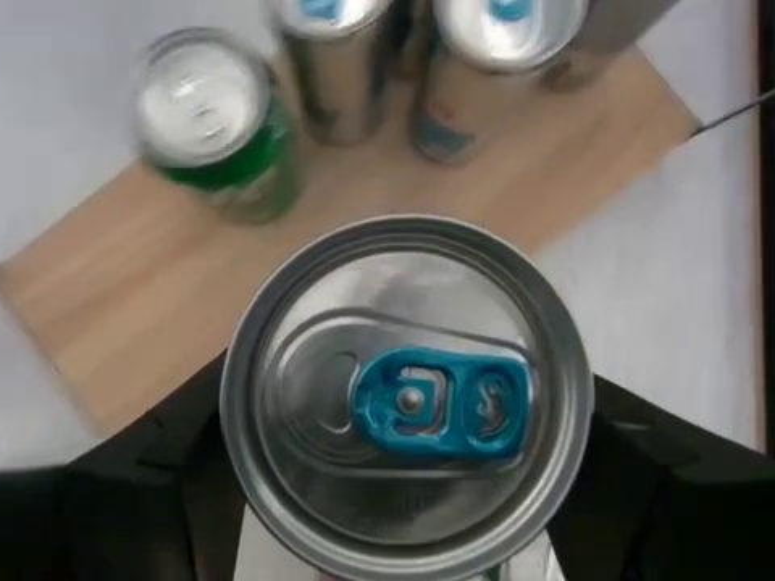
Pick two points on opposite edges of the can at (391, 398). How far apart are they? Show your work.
True size ≈ 5.7 cm
Edge pixels: (220, 398), (593, 398)
Size in pixels = 593 − 220 = 373 px
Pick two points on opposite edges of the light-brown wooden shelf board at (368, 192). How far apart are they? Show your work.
True size ≈ 41.9 cm
Edge pixels: (36, 336), (652, 69)
Size in pixels = √((652 − 36)² + (336 − 69)²) = 671 px
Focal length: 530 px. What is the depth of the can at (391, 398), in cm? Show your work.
Depth = focal length × true size / size in pixels = 530 × 5.7 / 373 = 8.1 cm
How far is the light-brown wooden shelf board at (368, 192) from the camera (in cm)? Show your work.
Depth = focal length × true size / size in pixels = 530 × 41.9 / 671 = 33.1 cm
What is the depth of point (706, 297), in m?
0.361
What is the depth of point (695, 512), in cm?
6.3
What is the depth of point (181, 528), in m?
0.065
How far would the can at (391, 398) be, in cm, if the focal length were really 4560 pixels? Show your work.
Depth = focal length × true size / size in pixels = 4560 × 5.7 / 373 = 69.7 cm
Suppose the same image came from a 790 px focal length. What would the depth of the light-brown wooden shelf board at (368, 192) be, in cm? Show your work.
Depth = focal length × true size / size in pixels = 790 × 41.9 / 671 = 49.3 cm
